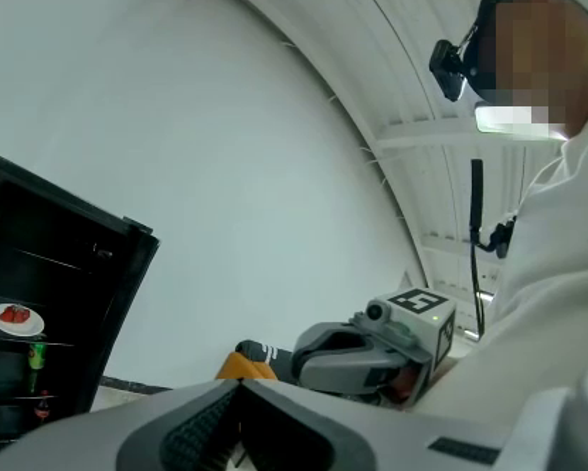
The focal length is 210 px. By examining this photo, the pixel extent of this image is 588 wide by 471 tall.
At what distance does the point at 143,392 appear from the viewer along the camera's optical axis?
0.792m

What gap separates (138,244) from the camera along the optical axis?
1.369 ft

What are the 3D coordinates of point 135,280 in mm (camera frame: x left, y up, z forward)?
(380, -98, 416)

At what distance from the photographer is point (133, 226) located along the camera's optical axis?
42.5cm

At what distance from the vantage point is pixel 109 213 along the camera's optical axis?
14.47 inches

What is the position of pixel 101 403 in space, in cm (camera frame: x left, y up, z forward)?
(91.2, -80.7, 56.2)

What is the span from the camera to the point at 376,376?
0.153 m

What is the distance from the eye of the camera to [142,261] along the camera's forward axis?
0.427m

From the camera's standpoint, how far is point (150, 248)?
44.0 centimetres

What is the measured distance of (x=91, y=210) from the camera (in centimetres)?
32.8

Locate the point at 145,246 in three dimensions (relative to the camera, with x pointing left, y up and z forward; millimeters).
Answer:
(348, -14, 429)

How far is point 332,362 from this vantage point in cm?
14.5
